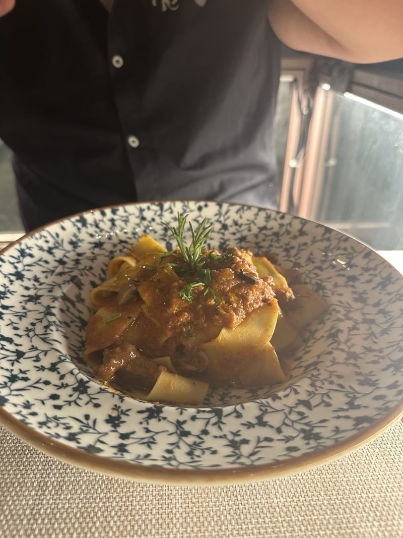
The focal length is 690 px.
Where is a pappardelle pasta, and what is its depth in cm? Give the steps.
Location: (195, 320)
Edge pixels: (88, 331), (327, 305)
Span in the image = sqrt((327 - 88)^2 + (331 - 305)^2) = 240 px
True span ≈ 15.4 cm
Distance = focal length * true span / span in the image = 690 * 15.4 / 240 = 44.3 cm
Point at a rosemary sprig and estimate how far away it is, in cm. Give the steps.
Location: (193, 256)
Edge pixels: (187, 215), (192, 299)
Span in the image = sqrt((192 - 187)^2 + (299 - 215)^2) = 84 px
True span ≈ 5.6 cm
Distance = focal length * true span / span in the image = 690 * 5.6 / 84 = 46.0 cm
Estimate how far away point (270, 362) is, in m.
0.436
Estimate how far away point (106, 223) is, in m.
0.536
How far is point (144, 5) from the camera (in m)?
0.613
